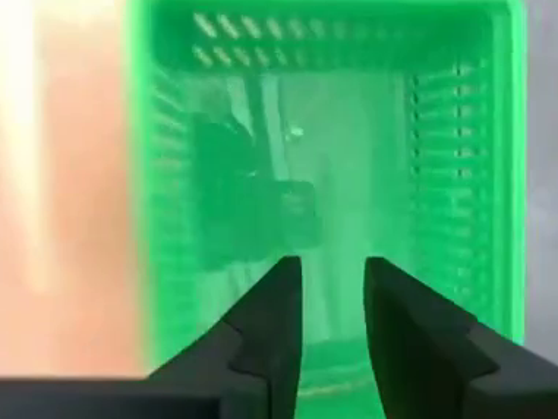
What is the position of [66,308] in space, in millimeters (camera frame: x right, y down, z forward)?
(-73, 34, 165)

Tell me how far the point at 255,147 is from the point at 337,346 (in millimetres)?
85

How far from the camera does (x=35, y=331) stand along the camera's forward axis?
164 millimetres

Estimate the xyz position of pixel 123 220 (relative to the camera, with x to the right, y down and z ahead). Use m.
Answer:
(-0.055, 0.004, 0.168)

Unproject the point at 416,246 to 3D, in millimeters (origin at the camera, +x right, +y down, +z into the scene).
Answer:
(55, 15, 187)

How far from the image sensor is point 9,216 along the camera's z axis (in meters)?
0.16

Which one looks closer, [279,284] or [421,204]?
[279,284]

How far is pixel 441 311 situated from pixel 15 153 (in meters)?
0.15

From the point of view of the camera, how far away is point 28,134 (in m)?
0.16

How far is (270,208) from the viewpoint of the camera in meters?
0.18

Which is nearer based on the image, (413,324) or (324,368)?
(413,324)

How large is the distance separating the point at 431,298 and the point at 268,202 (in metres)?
0.10

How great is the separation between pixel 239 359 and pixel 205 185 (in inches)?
4.64

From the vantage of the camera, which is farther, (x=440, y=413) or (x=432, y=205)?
(x=432, y=205)

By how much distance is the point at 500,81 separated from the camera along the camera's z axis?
14.2 centimetres

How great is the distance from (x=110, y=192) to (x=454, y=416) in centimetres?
13.8

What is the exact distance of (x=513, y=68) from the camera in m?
0.14

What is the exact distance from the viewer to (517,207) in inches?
5.62

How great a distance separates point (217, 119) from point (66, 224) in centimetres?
6.4

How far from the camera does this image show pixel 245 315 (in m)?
0.07

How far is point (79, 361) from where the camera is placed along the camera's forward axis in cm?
16.7
